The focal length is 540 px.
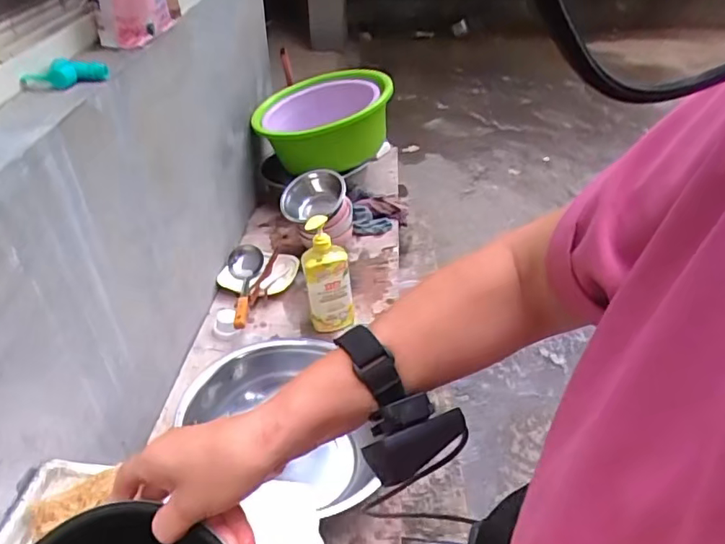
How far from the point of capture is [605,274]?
0.31 meters

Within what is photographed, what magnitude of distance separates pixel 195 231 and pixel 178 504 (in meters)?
1.06

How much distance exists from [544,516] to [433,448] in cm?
9.1

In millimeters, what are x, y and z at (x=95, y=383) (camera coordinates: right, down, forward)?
(-386, 161, 761)

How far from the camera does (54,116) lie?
2.257 feet

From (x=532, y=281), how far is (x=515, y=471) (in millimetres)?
1352

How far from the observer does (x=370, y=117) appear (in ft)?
5.21

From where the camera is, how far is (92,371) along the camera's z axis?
2.470 ft

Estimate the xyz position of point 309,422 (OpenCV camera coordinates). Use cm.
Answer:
(-3.5, 9.7, 34.8)

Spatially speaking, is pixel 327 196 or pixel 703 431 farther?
pixel 327 196

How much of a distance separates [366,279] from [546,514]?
1107mm

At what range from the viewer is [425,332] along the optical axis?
14.73 inches

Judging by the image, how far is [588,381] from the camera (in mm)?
302

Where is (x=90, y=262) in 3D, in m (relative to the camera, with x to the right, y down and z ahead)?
(-0.384, -0.014, 0.743)

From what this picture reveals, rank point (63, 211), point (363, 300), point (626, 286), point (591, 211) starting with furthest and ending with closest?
point (363, 300)
point (63, 211)
point (591, 211)
point (626, 286)

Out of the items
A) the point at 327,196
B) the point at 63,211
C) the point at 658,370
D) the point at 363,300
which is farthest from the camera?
the point at 327,196

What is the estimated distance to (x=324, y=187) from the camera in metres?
1.54

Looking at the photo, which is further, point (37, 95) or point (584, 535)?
point (37, 95)

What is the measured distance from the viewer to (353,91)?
202.5 centimetres

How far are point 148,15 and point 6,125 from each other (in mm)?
389

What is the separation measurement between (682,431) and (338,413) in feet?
0.65

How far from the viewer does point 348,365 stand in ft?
1.21
